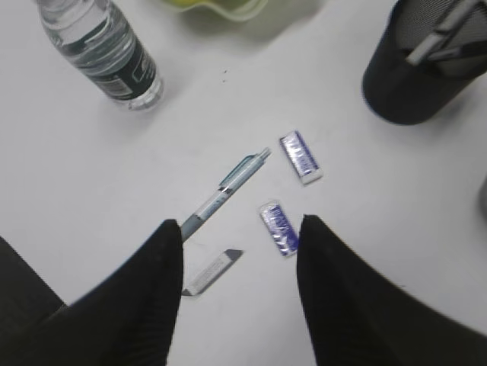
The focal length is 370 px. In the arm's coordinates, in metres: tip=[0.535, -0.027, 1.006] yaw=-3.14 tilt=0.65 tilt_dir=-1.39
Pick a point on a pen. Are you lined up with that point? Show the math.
Pen: at (221, 191)
Going straight down, the gripper lands at: (270, 249)
Offset right in the image ~ -0.047 m
Offset up in the image ~ 0.056 m
Image right, in the arm's axes = (cos(yaw), sin(yaw)) = (cos(-3.14), sin(-3.14)) = (-1.000, -0.002)
Image up, in the arm's axes = (-sin(yaw), cos(yaw)) = (0.002, -1.000)
Move = offset right * image right + offset up * image up = -0.047 * (-1.000, -0.002) + 0.056 * (0.002, -1.000) = (0.047, -0.056) m
Target = tip + move = (0.535, -0.027) + (0.047, -0.056) = (0.582, -0.083) m
Distance to move = sqrt(0.047**2 + (-0.056)**2) = 0.073 m
Lined up (within 0.02 m)? 0.073 >= 0.02, so no
